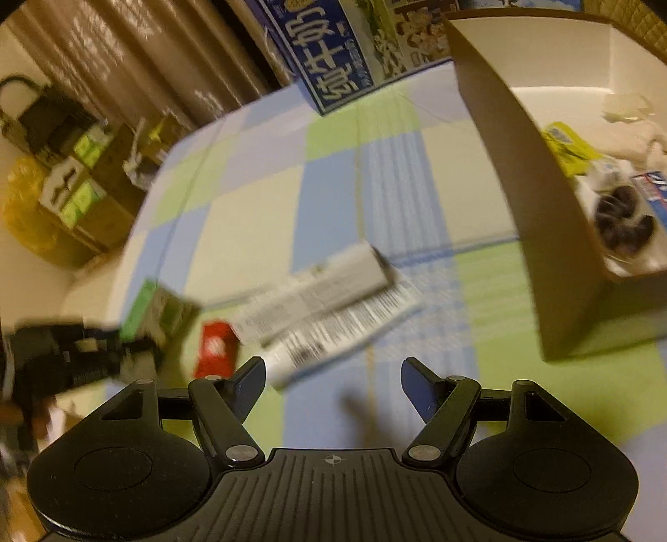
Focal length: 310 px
What's the distance to pixel (546, 329) from the camera position?
A: 16.3 cm B: 33.0 cm C: 66.7 cm
A
Give me the depth of pixel (367, 49).
A: 33.7 cm B: 23.5 cm
A
Pixel (395, 76) further away than pixel (298, 421)?
A: Yes B: No
A
Please tell me the depth of pixel (287, 291) as seen from the camera.
A: 75.6 cm B: 23.9 cm C: 42.5 cm D: 13.4 cm
B
